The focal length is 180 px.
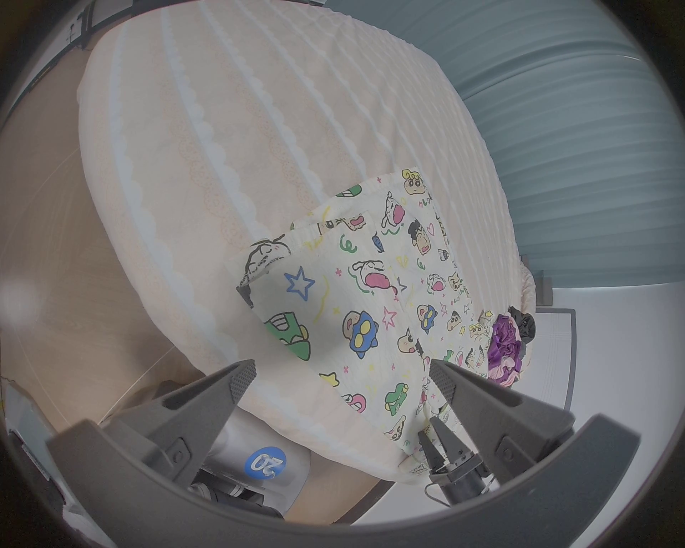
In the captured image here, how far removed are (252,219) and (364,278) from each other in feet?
0.404

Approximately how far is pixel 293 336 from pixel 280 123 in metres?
0.213

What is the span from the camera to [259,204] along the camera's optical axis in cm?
14.8

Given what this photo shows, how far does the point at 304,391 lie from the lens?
0.160 m

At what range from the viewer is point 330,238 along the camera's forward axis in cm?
17.3

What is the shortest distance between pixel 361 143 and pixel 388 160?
5.1 cm

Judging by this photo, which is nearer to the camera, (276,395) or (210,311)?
(210,311)

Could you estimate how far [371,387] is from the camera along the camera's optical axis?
187mm

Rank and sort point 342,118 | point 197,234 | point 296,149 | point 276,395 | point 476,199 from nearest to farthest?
point 197,234
point 276,395
point 296,149
point 342,118
point 476,199

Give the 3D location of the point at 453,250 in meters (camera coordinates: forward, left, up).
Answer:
(0.341, -0.229, 0.048)

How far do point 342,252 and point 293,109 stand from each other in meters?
0.179

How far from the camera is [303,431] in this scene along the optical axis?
16.5 centimetres

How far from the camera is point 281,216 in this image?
15.9cm

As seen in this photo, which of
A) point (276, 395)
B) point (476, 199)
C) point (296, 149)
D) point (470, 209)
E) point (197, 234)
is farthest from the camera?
point (476, 199)

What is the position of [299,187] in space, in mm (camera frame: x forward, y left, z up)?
(170, 42, 84)

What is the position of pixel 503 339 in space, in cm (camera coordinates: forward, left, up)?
(51.8, -59.0, -24.0)

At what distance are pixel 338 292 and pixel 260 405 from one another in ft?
0.438

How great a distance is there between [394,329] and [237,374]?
18.3 cm

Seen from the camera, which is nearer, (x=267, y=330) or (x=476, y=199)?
(x=267, y=330)

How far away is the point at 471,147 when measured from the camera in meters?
0.542

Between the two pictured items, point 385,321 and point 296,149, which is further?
point 385,321

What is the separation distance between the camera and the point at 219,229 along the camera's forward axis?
0.129m

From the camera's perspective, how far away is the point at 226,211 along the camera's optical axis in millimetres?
132
